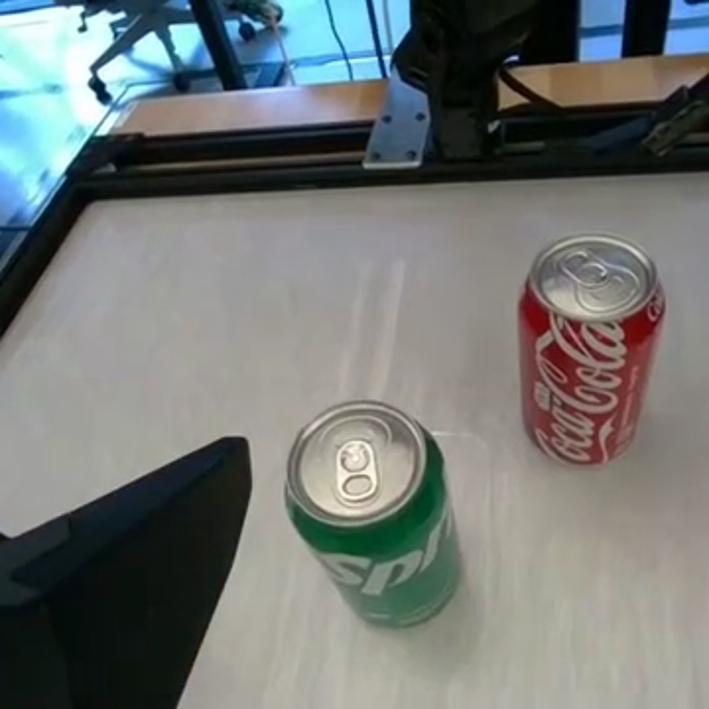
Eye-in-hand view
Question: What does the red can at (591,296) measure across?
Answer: Somewhere near 5.9 centimeters.

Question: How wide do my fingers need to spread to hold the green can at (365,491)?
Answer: Around 5.8 centimeters across.

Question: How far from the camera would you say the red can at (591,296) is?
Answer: It's about 27.0 centimeters away.

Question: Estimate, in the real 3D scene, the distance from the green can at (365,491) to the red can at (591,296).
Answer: 12.6 centimeters

